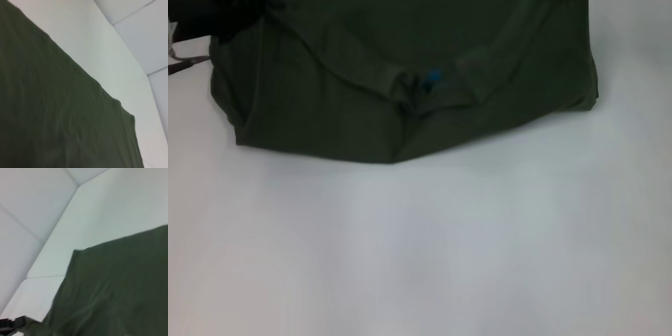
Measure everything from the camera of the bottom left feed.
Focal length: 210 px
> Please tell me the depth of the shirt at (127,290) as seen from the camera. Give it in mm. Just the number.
454
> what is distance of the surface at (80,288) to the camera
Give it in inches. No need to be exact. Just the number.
22
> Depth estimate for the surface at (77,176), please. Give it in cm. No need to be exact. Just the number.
115
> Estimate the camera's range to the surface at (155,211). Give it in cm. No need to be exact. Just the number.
58
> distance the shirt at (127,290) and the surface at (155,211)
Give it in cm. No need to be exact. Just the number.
25
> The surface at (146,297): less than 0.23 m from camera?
No
